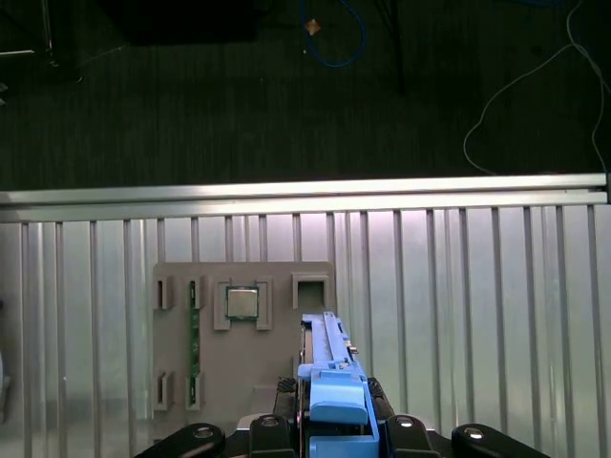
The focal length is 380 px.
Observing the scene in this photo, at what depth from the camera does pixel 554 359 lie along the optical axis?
1.468 ft

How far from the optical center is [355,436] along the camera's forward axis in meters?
0.110

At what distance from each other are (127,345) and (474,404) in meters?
0.413

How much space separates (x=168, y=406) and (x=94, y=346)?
11.4cm

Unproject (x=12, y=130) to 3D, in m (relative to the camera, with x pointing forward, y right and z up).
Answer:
(1.258, -0.987, 0.348)

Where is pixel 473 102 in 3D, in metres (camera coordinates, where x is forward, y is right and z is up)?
(1.307, 0.584, 0.456)

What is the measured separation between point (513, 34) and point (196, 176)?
121.8cm

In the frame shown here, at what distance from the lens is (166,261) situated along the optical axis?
0.438m

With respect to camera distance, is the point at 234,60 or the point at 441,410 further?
the point at 234,60

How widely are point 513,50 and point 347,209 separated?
4.177 feet

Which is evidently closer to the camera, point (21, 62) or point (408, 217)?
point (408, 217)

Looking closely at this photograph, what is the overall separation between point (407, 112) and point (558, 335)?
39.62 inches

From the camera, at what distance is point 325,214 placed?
1.463 ft

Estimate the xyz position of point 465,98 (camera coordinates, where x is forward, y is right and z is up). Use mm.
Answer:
(1306, 556, 469)

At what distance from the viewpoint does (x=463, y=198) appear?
0.451m

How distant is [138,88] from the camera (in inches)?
50.10

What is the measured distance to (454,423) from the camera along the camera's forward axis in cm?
44.2

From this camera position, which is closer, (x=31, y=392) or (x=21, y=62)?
(x=31, y=392)

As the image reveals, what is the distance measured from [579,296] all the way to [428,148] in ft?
3.035

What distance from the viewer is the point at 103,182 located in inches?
49.72

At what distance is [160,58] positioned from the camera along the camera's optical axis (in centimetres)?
127.6
